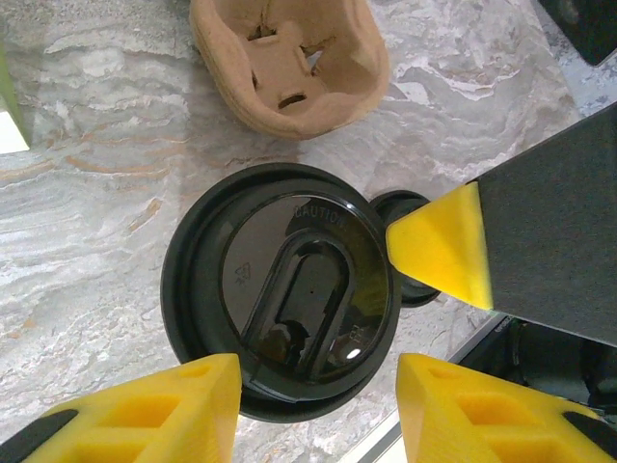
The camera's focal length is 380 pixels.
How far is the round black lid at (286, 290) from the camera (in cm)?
12.6
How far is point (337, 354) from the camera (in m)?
0.121
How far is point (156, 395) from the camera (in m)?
0.070
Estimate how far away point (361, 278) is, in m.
0.130
